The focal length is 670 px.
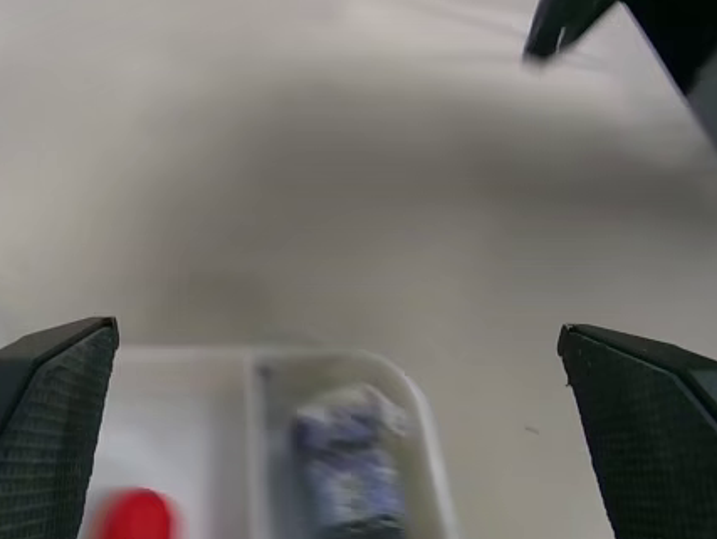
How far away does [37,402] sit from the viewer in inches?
2.68

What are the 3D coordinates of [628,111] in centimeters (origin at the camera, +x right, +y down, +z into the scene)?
(11.1, -6.5, 28.7)

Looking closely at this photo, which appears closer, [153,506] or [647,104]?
[153,506]

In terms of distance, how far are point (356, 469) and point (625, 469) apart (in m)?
0.08

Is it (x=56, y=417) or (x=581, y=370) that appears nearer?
(x=56, y=417)

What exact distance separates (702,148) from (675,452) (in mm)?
240

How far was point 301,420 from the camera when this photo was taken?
0.16m

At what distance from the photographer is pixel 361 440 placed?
0.15 meters

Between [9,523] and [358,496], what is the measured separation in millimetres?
96

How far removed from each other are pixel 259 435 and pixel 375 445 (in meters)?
0.03

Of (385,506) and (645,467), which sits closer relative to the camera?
(645,467)

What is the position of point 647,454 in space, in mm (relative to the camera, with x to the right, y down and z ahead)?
(34, 22, 81)

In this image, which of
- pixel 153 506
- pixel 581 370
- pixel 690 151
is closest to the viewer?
pixel 581 370

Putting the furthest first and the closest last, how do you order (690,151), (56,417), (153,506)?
(690,151), (153,506), (56,417)

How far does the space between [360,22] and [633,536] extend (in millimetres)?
257

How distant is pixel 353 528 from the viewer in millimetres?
141

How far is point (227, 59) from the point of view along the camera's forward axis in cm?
25.9

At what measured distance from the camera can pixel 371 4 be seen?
12.03 inches

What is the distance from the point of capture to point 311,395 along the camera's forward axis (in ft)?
0.55

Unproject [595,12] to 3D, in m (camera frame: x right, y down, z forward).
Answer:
(0.038, -0.041, 0.111)

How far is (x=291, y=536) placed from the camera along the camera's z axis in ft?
0.49

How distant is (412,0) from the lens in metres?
0.31

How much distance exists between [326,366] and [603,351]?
9.3 centimetres
